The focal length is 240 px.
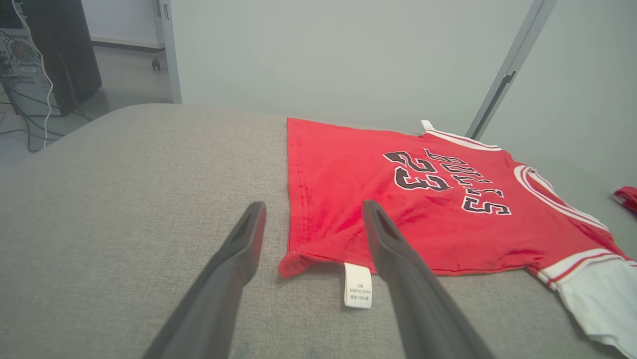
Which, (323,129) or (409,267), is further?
(323,129)

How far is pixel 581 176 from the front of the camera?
480 millimetres

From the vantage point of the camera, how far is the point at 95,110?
120.1cm

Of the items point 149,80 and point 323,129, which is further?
point 149,80

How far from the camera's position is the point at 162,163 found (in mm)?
283

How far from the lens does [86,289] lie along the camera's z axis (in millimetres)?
166

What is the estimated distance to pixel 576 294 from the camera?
0.216 metres

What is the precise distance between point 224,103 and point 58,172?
56.0cm

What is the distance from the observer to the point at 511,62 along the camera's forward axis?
2.373 ft

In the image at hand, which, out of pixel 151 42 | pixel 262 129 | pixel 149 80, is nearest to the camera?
pixel 262 129

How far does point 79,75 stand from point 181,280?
153.6 cm

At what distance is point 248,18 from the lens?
631 millimetres

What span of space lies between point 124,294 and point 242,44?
668 millimetres

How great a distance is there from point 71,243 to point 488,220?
0.402 m

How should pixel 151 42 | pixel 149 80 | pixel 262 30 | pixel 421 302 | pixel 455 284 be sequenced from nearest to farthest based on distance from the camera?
pixel 421 302, pixel 455 284, pixel 262 30, pixel 149 80, pixel 151 42

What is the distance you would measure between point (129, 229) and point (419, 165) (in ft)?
1.149

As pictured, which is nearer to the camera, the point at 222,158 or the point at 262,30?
the point at 222,158

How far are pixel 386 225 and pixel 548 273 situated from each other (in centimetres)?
25.0

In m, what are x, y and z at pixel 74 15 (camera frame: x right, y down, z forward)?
(-1.104, -0.725, 1.052)

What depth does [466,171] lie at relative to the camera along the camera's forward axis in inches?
14.41

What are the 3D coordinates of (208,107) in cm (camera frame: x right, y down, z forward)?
(-19.7, -12.0, 44.7)

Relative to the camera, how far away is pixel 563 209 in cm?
31.9

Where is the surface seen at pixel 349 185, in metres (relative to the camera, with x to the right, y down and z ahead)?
(0.037, 0.014, 0.290)
